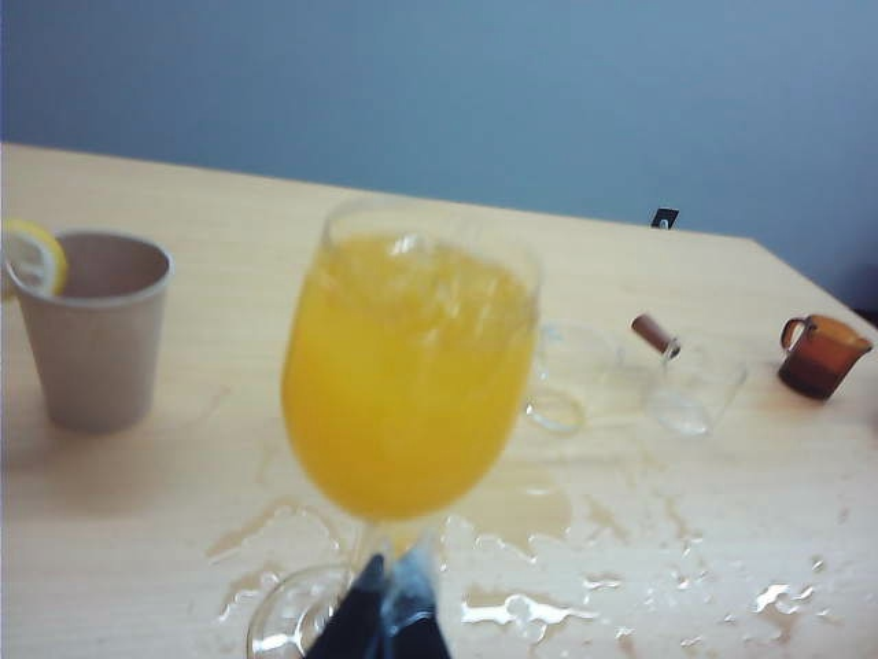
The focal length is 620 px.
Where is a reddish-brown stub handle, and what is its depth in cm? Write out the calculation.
Pixel: (645, 323)
Endpoints: (637, 318), (675, 353)
Size in pixels = sqrt((675 - 637)^2 + (353 - 318)^2) = 52 px
Physical size: about 4.5 cm
Distance from the camera = focal length * physical size / size in pixels = 620 * 4.5 / 52 = 53.7 cm
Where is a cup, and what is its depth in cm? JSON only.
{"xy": [92, 335], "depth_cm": 30.1}
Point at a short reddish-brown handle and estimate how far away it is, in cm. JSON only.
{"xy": [793, 323], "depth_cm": 60.9}
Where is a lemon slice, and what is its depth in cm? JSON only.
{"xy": [34, 257], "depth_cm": 30.6}
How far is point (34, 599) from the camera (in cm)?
26.1
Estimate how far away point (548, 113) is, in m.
1.908
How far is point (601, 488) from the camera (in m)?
0.406
